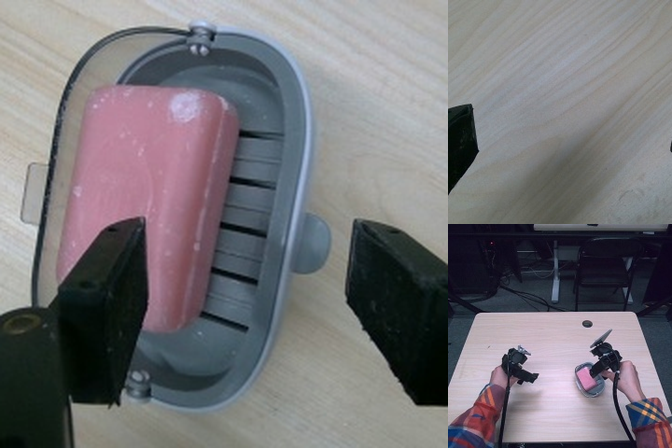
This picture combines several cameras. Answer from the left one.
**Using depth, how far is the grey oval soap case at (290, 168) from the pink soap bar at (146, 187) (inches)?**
Going straight from the grey oval soap case at (290, 168) to the pink soap bar at (146, 187) covers 2.0 in.

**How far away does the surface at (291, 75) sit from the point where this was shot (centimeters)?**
In this image, the depth of the surface at (291, 75) is roughly 14.0 cm.

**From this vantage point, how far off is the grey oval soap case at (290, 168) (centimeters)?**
The range from the camera to the grey oval soap case at (290, 168) is 13.8 cm.

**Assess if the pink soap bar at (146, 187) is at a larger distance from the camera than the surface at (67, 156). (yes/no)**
No.

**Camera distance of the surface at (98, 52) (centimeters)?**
The estimated depth of the surface at (98, 52) from the camera is 18.7 cm.

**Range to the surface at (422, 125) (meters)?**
Relative to the camera, the surface at (422, 125) sits at a depth of 0.183 m.

